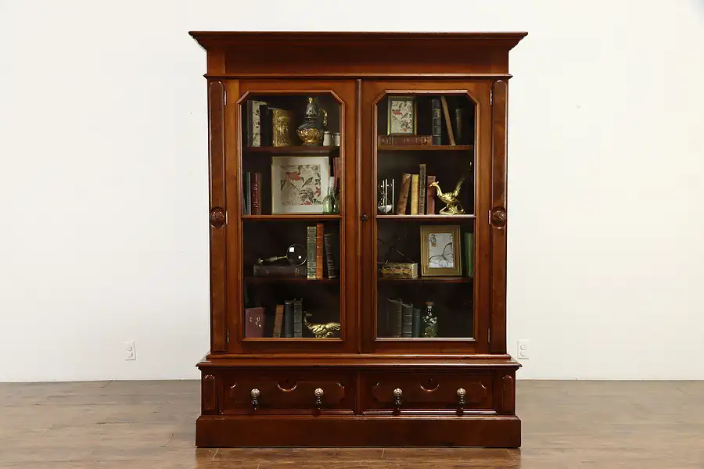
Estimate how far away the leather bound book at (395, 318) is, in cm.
267.6
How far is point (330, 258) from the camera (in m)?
2.682
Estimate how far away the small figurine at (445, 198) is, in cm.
267.6
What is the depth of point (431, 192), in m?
2.688
